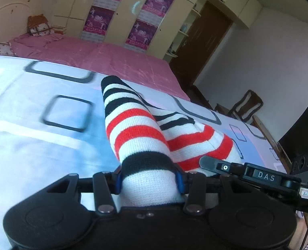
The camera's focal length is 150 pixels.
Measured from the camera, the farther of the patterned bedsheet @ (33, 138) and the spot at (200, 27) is the spot at (200, 27).
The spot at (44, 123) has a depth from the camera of 25.2 centimetres.
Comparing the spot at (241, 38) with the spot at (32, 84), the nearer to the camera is the spot at (32, 84).
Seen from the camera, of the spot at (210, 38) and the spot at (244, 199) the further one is the spot at (210, 38).
